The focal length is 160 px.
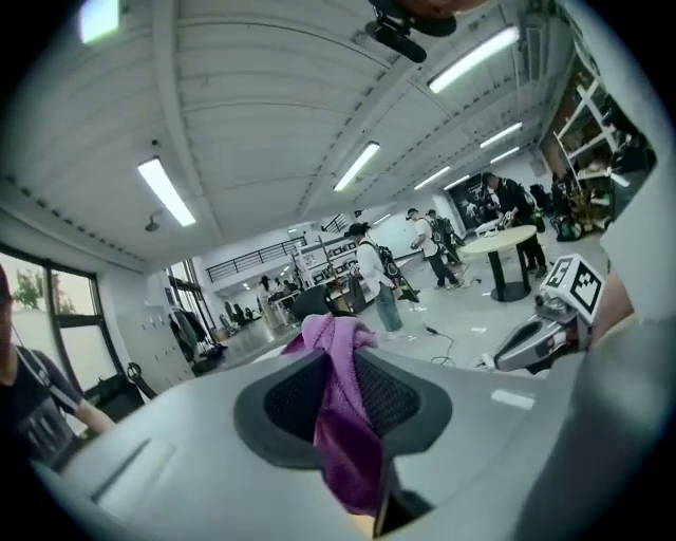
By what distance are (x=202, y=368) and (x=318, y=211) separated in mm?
4653

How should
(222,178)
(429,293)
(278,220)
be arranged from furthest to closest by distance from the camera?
(278,220) > (429,293) > (222,178)

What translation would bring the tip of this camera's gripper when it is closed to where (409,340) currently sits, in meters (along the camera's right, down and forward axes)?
(0.892, 0.842, 1.704)

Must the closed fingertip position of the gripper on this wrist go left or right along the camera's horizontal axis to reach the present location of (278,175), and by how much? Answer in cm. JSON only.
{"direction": "left", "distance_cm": 97.1}

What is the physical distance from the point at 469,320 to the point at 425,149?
3327 mm

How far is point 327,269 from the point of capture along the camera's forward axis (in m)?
3.66

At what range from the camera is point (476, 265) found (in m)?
2.92

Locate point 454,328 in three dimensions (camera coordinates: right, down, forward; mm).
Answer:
(1383, 691, 1579)

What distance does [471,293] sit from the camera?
2068mm

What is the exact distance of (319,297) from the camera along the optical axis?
67.5 cm

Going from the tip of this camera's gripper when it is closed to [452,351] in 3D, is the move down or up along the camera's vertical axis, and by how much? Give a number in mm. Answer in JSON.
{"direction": "down", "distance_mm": 751}

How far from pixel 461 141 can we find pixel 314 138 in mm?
3774

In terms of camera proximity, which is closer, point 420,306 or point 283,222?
point 420,306

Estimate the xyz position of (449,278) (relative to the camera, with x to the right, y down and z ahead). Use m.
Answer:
(2.163, 0.165, 2.722)

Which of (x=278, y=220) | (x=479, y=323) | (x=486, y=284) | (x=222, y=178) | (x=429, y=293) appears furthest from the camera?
(x=278, y=220)

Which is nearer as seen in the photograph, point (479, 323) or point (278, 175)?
point (479, 323)

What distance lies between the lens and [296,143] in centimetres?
174.6

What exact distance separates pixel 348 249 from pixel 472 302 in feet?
9.27

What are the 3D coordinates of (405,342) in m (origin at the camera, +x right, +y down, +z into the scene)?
(0.839, 0.914, 1.804)

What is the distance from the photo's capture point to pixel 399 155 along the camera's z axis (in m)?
2.94

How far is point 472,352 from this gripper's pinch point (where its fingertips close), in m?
1.74

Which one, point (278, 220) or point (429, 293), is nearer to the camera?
point (429, 293)

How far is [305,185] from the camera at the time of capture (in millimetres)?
2898

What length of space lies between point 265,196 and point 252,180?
1.855ft

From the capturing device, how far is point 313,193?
9.926 ft

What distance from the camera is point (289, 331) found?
3459 millimetres

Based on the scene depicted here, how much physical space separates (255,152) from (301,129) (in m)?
0.65
